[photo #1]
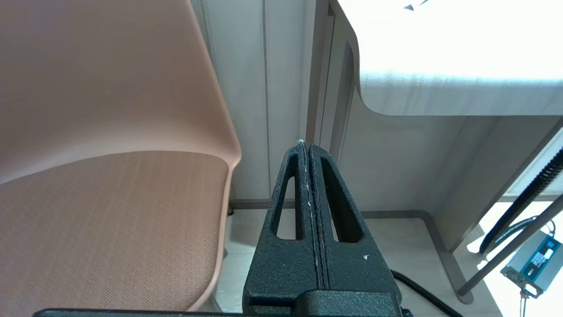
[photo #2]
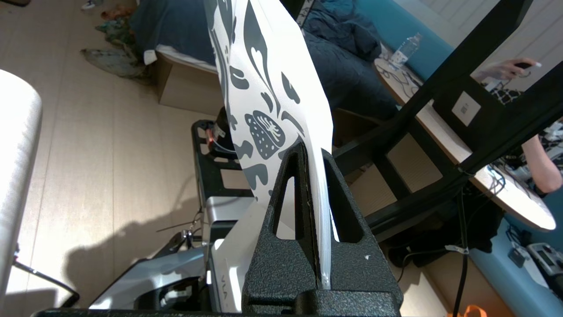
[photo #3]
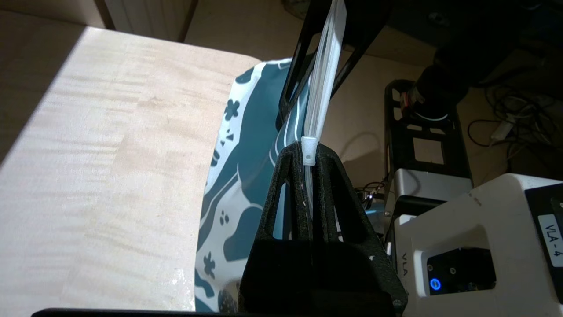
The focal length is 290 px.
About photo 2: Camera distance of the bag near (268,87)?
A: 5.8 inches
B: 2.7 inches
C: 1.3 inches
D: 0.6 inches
A
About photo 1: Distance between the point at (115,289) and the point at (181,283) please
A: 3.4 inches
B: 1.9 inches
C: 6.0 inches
A
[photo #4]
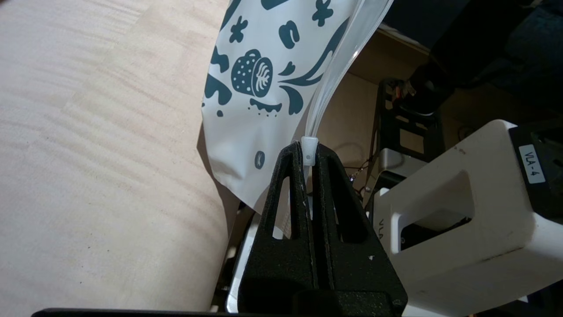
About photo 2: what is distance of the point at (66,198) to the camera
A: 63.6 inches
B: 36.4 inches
B
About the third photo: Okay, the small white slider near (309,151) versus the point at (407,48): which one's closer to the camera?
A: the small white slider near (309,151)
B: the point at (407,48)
A
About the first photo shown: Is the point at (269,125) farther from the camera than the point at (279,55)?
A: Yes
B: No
A
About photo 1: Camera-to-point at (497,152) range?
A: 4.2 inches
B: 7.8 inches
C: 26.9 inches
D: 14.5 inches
C
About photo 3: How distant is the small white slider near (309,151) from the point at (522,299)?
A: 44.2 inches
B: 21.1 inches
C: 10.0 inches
C
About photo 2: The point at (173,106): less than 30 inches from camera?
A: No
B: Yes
A
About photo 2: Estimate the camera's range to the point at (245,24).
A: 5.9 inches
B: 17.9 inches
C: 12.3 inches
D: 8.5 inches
A
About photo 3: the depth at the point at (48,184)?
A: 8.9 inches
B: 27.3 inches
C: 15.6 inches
A
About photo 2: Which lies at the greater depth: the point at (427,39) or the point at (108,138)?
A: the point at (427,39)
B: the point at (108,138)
A
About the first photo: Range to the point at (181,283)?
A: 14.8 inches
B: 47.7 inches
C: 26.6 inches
A
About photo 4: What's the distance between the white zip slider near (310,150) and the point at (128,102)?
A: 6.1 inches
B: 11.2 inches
A
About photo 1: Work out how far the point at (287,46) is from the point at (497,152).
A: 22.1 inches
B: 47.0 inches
A
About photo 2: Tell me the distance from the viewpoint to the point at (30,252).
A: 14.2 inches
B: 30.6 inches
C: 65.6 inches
B
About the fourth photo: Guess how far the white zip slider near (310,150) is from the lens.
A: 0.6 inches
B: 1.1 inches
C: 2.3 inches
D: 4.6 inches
D
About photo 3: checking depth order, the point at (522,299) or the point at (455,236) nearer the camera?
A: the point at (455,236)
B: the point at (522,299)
B
